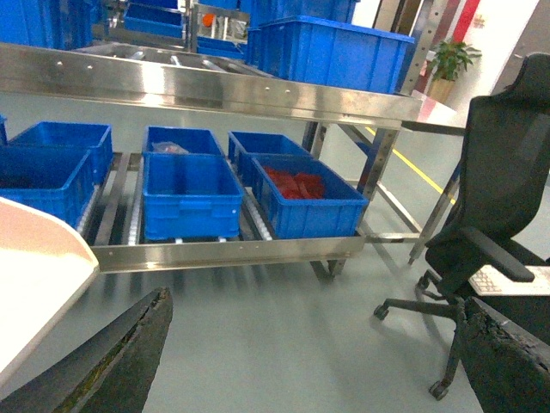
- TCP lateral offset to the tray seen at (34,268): 17.5 cm to the left
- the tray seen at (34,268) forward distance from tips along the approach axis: 10.1 cm
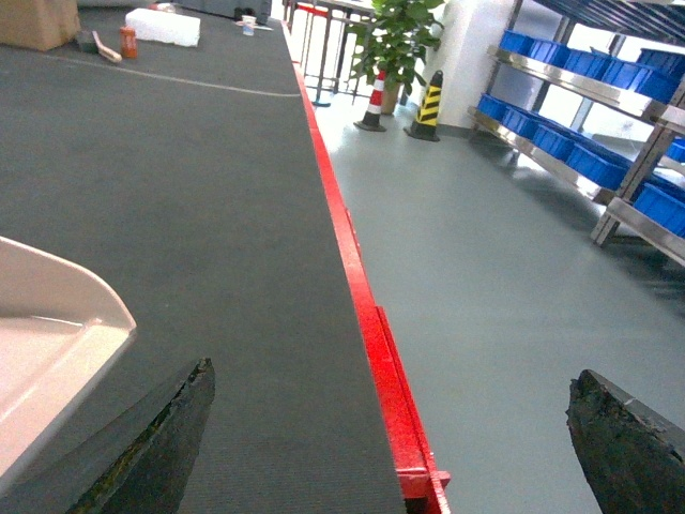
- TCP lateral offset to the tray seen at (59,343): 16.3 cm to the left
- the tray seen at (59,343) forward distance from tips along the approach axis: 9.4 cm
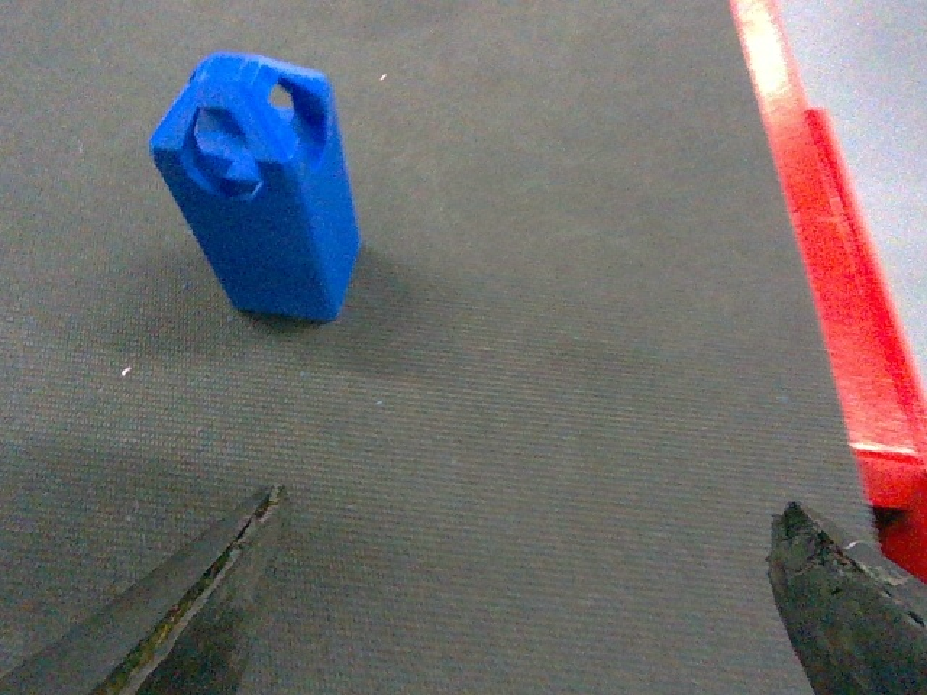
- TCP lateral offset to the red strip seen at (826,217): 17.1 cm to the right
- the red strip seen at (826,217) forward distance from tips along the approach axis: 22.5 cm
